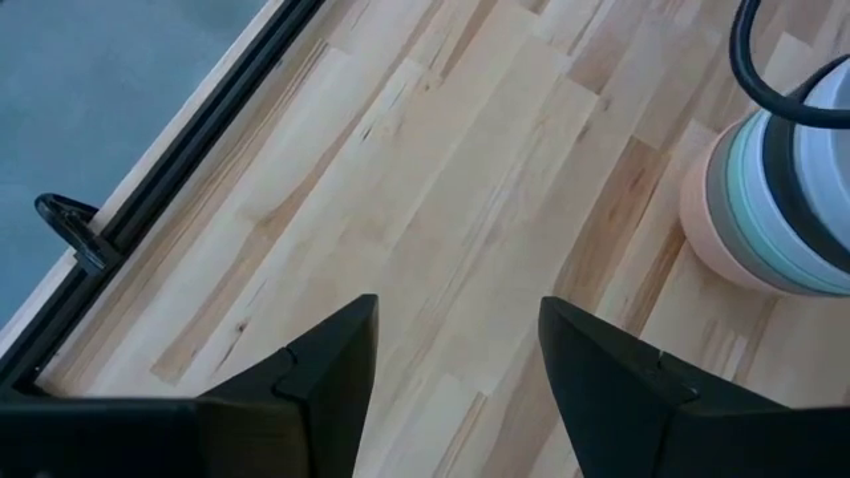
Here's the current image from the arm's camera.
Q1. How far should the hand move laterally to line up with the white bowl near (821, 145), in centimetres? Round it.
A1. Should be 22 cm to the right.

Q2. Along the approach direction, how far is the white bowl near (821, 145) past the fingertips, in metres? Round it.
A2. 0.15 m along the approach axis.

